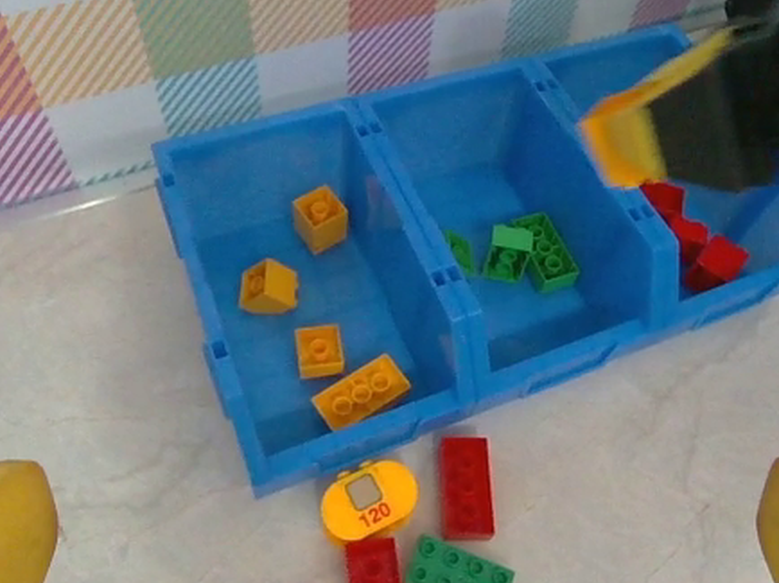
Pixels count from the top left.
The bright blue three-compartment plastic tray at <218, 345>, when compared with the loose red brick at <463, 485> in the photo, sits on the left.
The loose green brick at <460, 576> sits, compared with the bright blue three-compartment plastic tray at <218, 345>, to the right in the photo.
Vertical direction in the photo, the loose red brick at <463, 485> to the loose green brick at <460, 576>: down.
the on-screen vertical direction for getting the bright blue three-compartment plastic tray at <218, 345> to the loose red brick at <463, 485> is down
